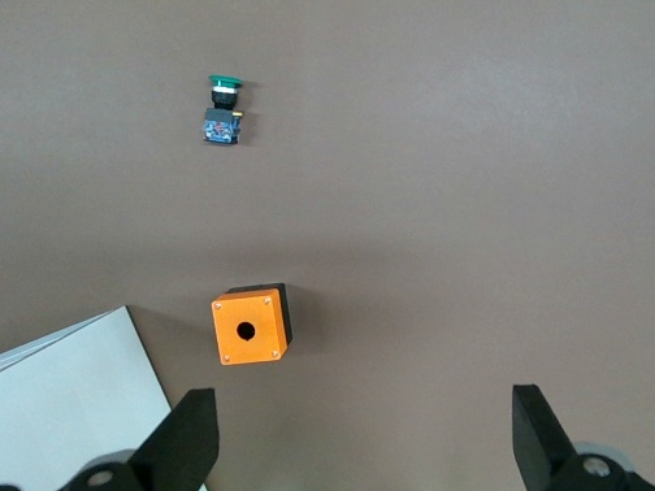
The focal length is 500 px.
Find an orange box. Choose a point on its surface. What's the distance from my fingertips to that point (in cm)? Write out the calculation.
Where the fingertips would meet: pixel (364, 395), depth ≈ 16.4 cm
Orange box: pixel (252, 321), depth ≈ 58.3 cm
Ahead = object depth − fingertip depth = 58.3 − 16.4 = 41.9 cm
Right of the fingertips ≈ -15.8 cm
Down from the fingertips ≈ 6.7 cm
Total distance = √(ahead² + right² + down²) = √(41.9² + (-15.8)² + 6.7²) = 45.3 cm
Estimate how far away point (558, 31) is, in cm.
59.5
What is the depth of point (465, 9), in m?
0.595
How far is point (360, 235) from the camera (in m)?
0.632
